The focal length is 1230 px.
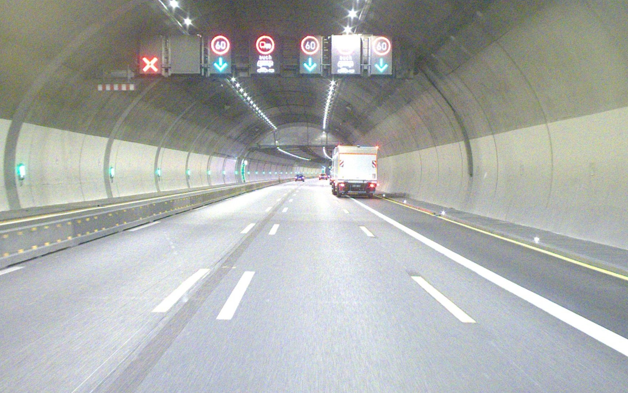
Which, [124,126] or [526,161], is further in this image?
[124,126]

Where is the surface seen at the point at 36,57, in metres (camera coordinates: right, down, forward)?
(-8.42, -4.20, 37.42)

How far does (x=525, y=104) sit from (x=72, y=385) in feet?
101

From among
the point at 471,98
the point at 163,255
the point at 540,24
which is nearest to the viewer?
the point at 163,255

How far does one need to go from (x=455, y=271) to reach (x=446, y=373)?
35.2 ft

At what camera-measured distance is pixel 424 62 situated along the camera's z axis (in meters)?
50.5

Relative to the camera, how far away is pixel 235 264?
67.6 ft

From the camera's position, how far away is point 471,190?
2136 inches

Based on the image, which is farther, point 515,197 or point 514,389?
point 515,197

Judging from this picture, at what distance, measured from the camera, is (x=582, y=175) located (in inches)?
1262

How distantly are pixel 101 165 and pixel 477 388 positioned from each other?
49.2m

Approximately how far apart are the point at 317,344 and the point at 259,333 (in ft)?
2.92

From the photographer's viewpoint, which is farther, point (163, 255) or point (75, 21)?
point (75, 21)

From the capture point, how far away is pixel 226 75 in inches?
1858

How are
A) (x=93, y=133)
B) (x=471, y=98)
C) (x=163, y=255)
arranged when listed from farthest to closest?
(x=93, y=133) → (x=471, y=98) → (x=163, y=255)

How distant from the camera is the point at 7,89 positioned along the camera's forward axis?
3719cm

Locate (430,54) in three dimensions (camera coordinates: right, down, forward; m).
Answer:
(4.48, -5.42, 47.30)

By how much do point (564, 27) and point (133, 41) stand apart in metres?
22.6

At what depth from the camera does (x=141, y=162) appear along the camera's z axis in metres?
69.3

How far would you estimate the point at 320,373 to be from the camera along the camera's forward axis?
9553mm

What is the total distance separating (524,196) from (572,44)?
1240 centimetres

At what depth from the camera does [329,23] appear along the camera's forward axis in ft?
174

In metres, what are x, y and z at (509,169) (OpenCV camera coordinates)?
(7.04, -0.98, 44.29)
